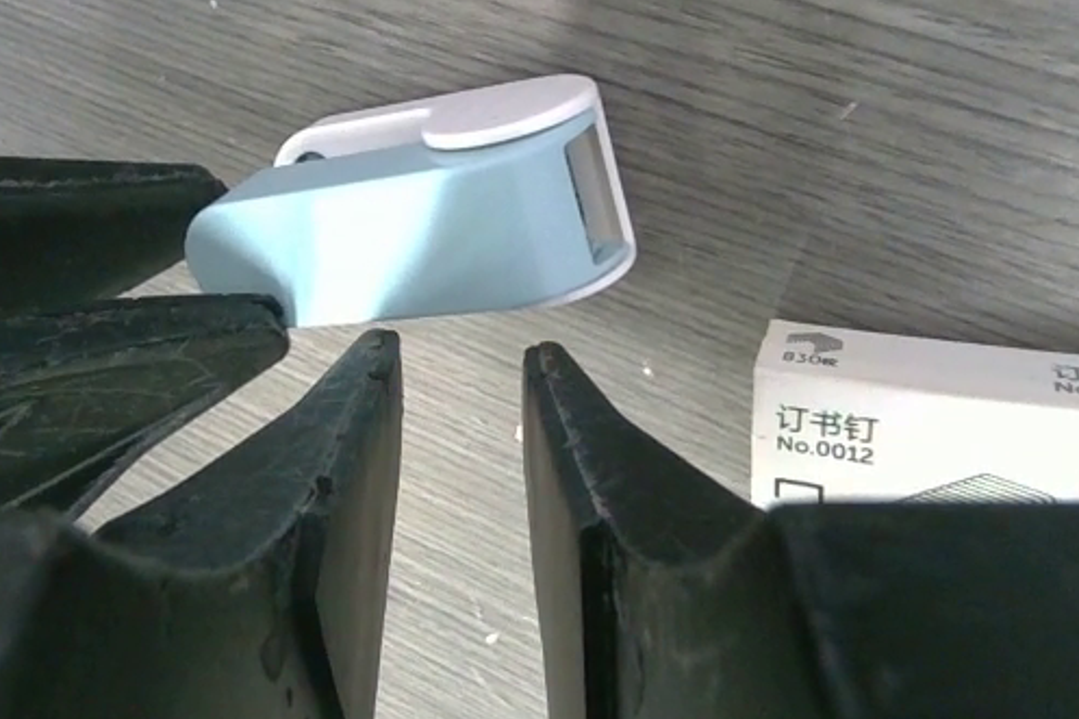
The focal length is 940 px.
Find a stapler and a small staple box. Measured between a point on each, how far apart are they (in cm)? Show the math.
Stapler: at (433, 207), depth ≈ 12.6 cm
Small staple box: at (893, 418), depth ≈ 12.7 cm
Difference across the image ≈ 6.8 cm
Depth difference = 12.7 - 12.6 = 0.1 cm
Distance = √(difference across the image² + depth difference²) = √(6.8² + 0.1²) = 6.8 cm
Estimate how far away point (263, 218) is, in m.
0.135
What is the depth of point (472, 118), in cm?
13.3
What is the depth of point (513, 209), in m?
0.124
